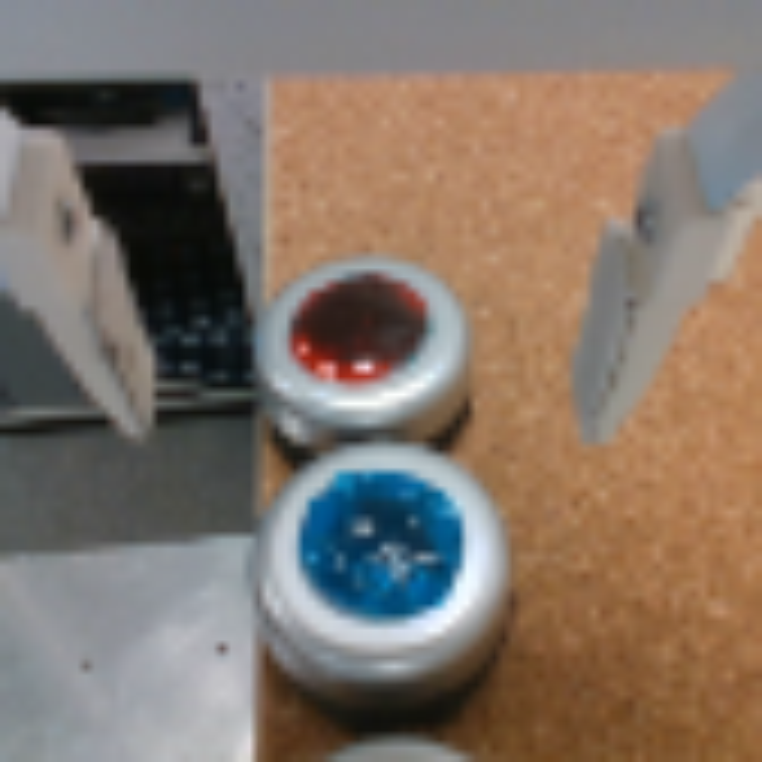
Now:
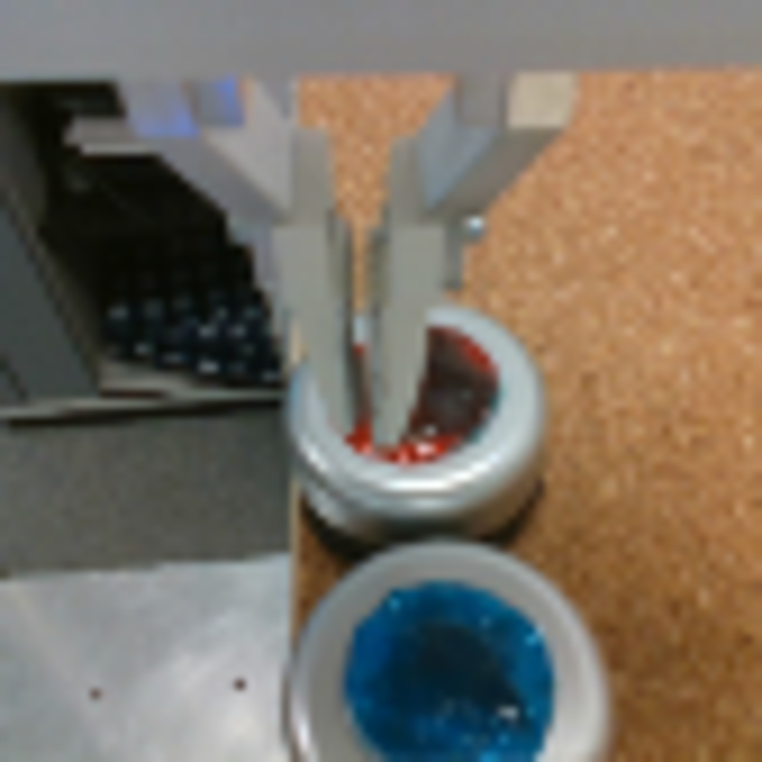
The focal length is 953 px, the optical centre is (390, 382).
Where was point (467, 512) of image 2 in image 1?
[402, 421]
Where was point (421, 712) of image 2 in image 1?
[359, 559]
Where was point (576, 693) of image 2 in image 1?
[482, 548]
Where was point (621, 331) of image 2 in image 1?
[542, 286]
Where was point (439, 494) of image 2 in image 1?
[379, 406]
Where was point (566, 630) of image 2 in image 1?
[477, 503]
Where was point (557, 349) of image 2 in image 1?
[489, 302]
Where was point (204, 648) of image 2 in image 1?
[188, 619]
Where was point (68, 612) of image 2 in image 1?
[59, 588]
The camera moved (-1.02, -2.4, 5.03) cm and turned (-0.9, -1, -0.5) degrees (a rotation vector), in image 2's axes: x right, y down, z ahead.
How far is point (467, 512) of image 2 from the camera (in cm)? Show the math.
Match in image 1: (402, 421)
Lens distortion: small
Corrected for the turn = (402, 421) rotated by (0.9, 1, 0.5) degrees = (418, 406)
Parallax in y = 406 - 512 = -106 px
Pixels from centre = 406 - 382 = 24 px
Depth = (focal length × move down - pixels from centre × move ahead) / parallax = (953 × (-2.4) - 24 × 5.03) / (-106) = (-2287.2 - 120.72) / (-106) = -2407.92 / (-106) = 22.7 cm
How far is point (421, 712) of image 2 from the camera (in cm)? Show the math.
Match in image 1: (359, 559)
Lens distortion: small
Corrected for the turn = (359, 559) rotated by (0.9, 1, 0.5) degrees = (374, 543)
Parallax in y = 543 - 712 = -169 px
Pixels from centre = 543 - 382 = 161 px
Depth = (focal length × move down - pixels from centre × move ahead) / parallax = (953 × (-2.4) - 161 × 5.03) / (-169) = (-2287.2 - 809.83) / (-169) = -3097.03 / (-169) = 18.3 cm
